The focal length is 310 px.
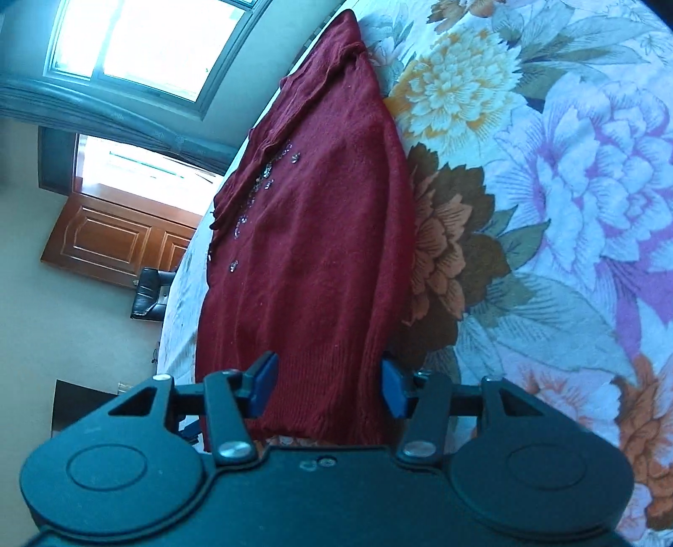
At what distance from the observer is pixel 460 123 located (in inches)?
6.15

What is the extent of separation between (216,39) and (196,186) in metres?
2.508

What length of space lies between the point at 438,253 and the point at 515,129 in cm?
7.9

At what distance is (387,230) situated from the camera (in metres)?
0.173

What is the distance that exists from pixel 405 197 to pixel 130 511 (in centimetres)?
18.0

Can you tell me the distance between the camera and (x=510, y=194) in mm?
123

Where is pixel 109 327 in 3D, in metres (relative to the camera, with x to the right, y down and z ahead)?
(-1.789, 0.342, 2.089)

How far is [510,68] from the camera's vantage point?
4.98 inches

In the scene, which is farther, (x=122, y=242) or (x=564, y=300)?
(x=122, y=242)

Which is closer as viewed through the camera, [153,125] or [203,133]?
[153,125]

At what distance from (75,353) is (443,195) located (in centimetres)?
269.9

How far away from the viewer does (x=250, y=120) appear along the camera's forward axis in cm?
200.1

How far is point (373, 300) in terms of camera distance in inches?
6.83

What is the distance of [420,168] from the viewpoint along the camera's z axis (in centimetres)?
17.6

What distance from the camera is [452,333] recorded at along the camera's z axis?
13.5cm

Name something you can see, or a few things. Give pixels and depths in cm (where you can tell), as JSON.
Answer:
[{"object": "dark chair", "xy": [149, 295], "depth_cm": 218.3}, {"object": "window", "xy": [156, 46]}, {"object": "wooden door", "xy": [114, 240], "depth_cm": 231.1}]

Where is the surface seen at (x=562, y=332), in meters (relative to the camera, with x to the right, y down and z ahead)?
(0.088, 0.017, 0.092)
